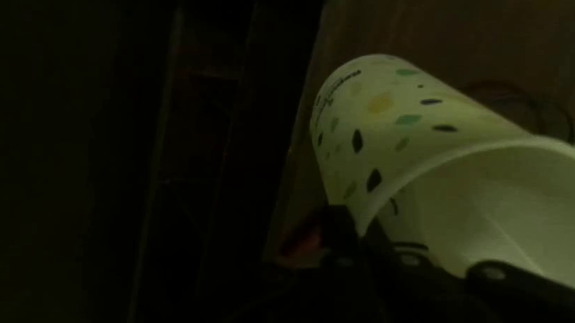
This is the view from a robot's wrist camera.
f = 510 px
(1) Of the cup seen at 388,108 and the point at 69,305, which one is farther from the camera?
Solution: The point at 69,305.
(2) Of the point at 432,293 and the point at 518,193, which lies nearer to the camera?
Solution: The point at 432,293.
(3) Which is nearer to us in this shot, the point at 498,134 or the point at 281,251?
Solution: The point at 498,134.
